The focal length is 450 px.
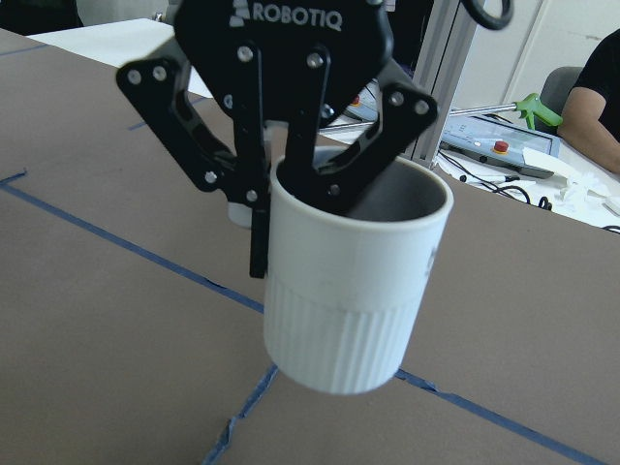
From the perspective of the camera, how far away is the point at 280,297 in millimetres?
205

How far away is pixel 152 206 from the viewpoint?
52.4cm

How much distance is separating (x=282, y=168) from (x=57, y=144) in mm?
537

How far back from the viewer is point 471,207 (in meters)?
0.631

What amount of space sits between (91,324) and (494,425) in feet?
1.112

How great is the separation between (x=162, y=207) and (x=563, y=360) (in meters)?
0.451

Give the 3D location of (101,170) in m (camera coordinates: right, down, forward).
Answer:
(-0.268, -0.076, 0.570)

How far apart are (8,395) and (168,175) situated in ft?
1.084

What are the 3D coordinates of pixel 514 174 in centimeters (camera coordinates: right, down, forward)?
(43.7, -12.1, 96.2)

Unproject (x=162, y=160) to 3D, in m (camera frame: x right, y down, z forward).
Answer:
(-0.205, -0.097, 0.615)

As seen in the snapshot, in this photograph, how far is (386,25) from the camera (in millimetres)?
167

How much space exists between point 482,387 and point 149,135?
21.96 inches

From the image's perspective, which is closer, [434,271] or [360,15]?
[360,15]

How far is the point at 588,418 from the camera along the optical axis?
37.2cm

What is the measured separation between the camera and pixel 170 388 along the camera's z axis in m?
0.339

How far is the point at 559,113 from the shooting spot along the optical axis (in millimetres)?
1353

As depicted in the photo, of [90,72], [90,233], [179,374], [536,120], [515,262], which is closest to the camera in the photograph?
[179,374]

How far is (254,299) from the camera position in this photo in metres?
0.427

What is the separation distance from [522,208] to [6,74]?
87.9 cm

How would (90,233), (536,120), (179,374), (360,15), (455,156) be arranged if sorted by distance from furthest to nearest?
(536,120) > (455,156) > (90,233) > (179,374) > (360,15)

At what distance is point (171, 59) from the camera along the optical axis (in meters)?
0.173

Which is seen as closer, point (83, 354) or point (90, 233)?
point (83, 354)

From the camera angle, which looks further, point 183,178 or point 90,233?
point 183,178
